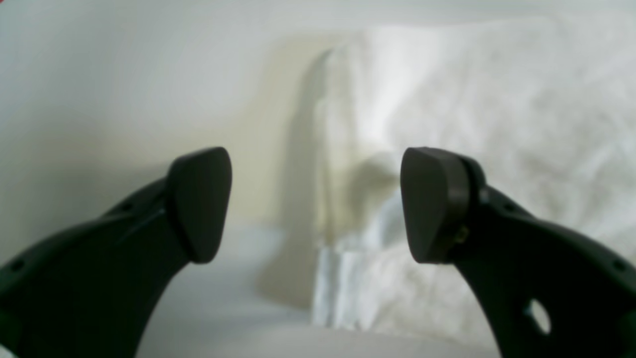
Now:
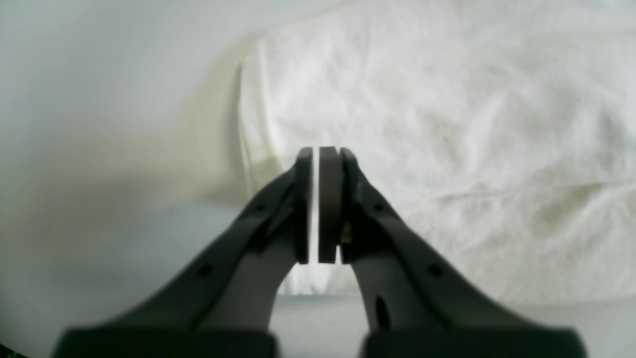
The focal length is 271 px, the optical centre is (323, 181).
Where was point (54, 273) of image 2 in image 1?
hidden
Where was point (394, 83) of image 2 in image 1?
[496, 120]
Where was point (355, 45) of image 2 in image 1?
[456, 75]
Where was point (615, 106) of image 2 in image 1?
out of view
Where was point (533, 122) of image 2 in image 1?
out of view
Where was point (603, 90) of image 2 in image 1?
out of view
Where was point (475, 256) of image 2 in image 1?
hidden
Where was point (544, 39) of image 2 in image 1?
out of view
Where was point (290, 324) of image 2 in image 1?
out of view
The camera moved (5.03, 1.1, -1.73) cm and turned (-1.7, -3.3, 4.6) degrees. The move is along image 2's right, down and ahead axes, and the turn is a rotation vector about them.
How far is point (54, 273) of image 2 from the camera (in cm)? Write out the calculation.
In image 1: hidden, so can't triangulate
Depth by eye ~ 23.4 cm
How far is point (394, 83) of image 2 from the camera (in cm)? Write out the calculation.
In image 1: (496, 120)
Lens distortion: small
With the camera's turn undone = (496, 120) rotated by (1.7, 3.3, -4.6) degrees = (514, 94)
Shift in x = 514 - 394 = 120 px
Pixels from centre = 514 - 323 = 191 px
Depth = (focal length * move right - pixels from centre * move ahead) / shift = (271 * 5.03 - 191 * (-1.73)) / 120 = (1363.13 - (-330.43)) / 120 = 1693.56 / 120 = 14.1 cm
